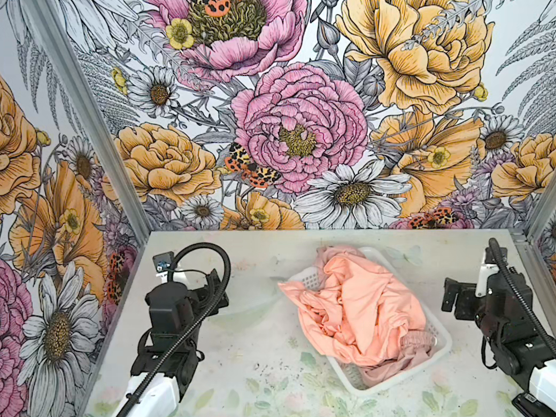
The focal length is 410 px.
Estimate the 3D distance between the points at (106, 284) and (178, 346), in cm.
62.3
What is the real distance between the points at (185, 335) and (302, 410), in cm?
41.7
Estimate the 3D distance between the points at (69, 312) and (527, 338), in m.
0.930
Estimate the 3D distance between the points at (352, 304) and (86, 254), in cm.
64.5
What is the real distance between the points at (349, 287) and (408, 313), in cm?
14.3
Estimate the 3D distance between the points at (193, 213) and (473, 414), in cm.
93.4
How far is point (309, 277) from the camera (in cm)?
101.3
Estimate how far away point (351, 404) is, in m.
0.901
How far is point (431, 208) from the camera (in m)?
1.224
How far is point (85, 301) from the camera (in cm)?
97.0
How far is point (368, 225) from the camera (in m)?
1.274
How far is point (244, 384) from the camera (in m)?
0.923
